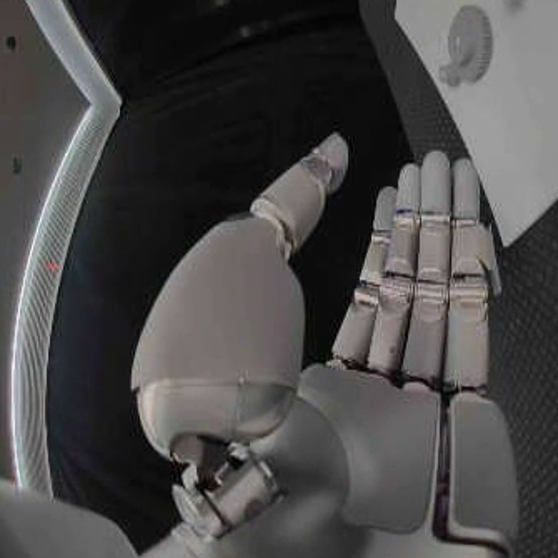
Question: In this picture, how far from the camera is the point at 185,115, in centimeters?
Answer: ~111.4 centimeters

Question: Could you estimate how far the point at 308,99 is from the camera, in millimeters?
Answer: ~905 millimeters

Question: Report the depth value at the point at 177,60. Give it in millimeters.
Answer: ~1156 millimeters

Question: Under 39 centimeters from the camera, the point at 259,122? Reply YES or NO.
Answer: NO

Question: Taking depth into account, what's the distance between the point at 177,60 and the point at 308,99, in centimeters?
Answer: ~98.0 centimeters

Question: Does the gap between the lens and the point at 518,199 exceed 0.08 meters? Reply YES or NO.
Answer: YES

